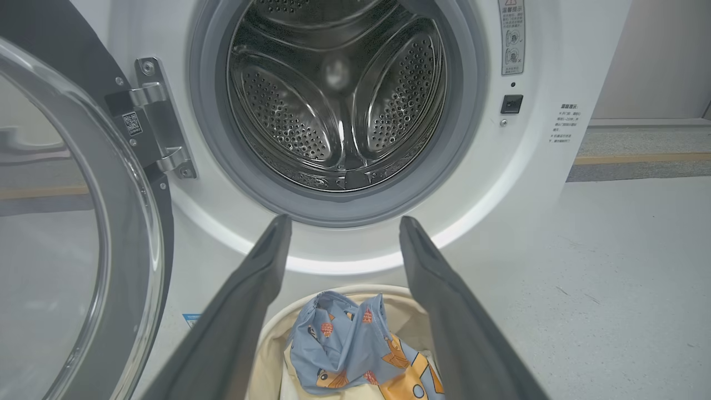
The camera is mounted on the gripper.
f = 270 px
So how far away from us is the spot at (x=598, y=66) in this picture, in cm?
28.2 cm
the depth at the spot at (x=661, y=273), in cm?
70.4 cm
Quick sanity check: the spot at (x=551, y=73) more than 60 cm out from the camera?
no
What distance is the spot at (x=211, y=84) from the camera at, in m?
0.292 m
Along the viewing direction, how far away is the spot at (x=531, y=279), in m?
0.699 m
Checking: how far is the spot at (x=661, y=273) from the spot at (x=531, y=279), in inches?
15.0 in
